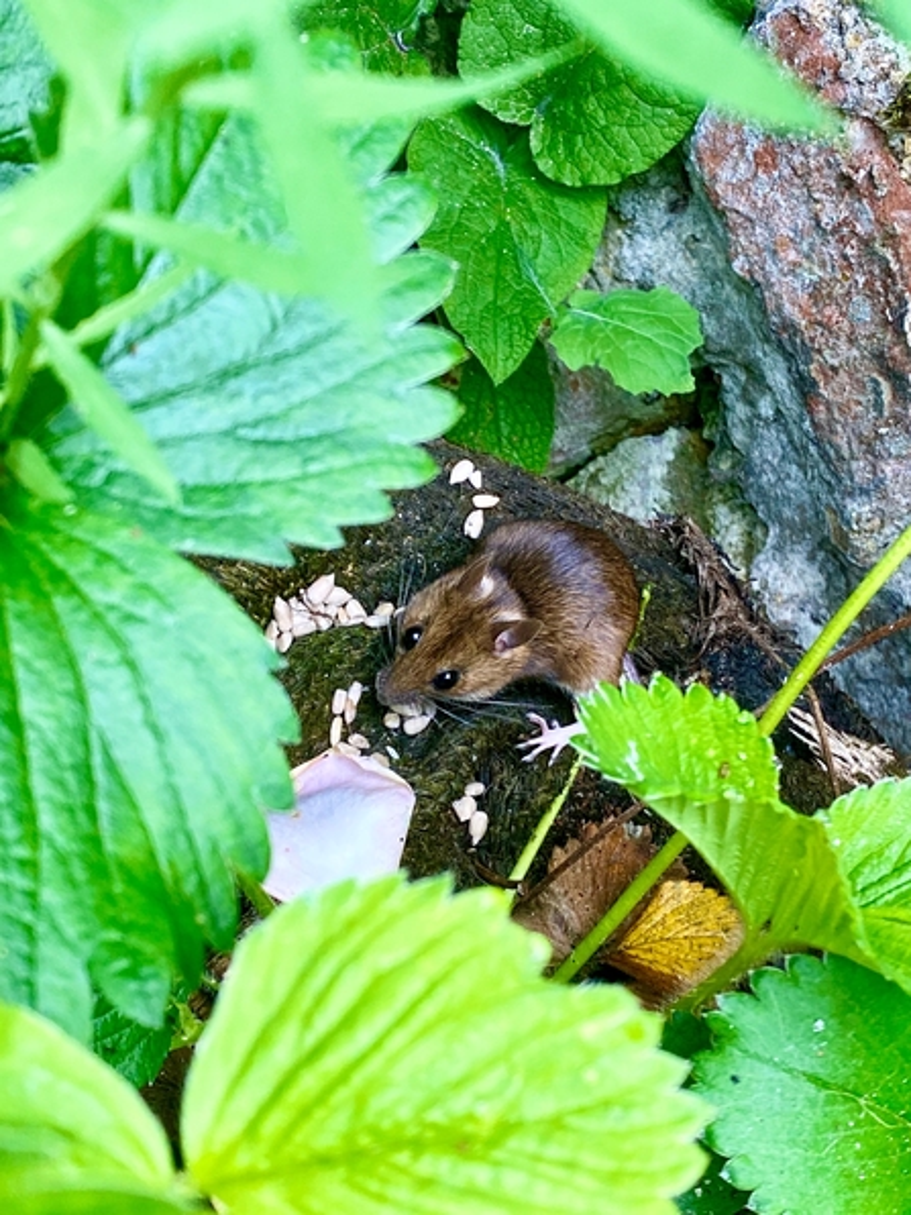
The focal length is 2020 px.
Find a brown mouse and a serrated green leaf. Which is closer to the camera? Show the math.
Brown mouse: at (516, 618), depth: about 60.2 cm
Serrated green leaf: at (426, 1069), depth: about 32.0 cm
Comparison: 32.0 < 60.2
Answer: serrated green leaf
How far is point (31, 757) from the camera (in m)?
0.335
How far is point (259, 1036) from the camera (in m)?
0.315
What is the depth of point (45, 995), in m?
0.336
